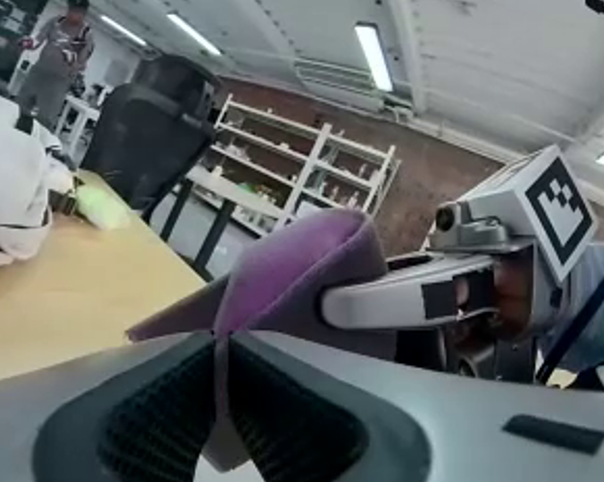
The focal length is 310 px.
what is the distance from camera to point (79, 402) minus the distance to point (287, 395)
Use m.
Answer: -0.03 metres
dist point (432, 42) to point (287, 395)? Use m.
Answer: 3.58 metres
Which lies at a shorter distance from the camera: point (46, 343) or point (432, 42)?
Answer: point (46, 343)
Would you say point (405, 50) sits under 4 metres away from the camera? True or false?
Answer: true
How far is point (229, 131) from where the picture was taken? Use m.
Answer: 4.64 metres
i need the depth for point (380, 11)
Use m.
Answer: 2.60 metres
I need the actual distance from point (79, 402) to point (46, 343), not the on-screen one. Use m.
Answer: 0.23 metres
